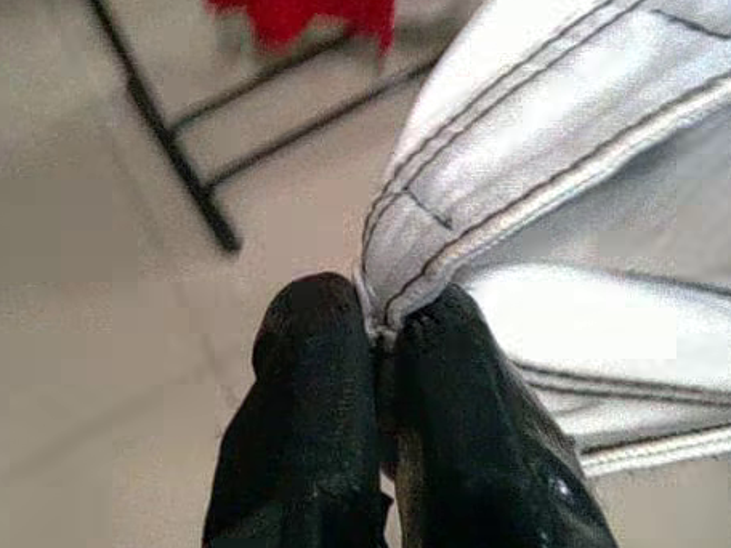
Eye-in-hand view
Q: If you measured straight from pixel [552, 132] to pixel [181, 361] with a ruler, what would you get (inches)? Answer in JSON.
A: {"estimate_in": 32.4}
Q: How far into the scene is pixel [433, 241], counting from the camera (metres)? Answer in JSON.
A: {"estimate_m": 0.081}
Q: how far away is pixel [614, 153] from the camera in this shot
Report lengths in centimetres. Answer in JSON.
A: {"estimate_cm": 8.3}
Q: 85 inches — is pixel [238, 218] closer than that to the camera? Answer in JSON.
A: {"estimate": true}
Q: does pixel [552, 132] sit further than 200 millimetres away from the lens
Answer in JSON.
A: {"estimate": false}
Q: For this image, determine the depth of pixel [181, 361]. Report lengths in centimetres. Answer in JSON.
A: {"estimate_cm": 84.9}
